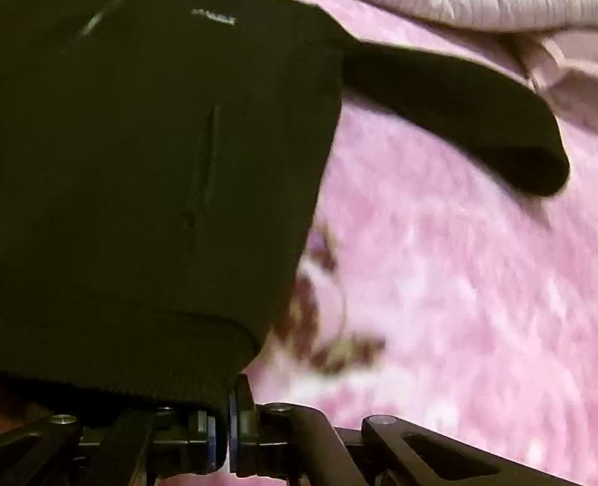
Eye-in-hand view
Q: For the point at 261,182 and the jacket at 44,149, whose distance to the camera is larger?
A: The point at 261,182.
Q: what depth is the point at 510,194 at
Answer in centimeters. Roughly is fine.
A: 44 centimeters.
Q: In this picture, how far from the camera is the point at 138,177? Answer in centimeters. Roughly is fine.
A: 23 centimeters.
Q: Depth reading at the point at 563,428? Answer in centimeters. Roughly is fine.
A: 26 centimeters.
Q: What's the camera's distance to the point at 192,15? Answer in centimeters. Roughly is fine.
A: 46 centimeters.
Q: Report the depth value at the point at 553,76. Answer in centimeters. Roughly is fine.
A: 69 centimeters.
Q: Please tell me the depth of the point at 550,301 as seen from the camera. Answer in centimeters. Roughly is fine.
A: 35 centimeters.
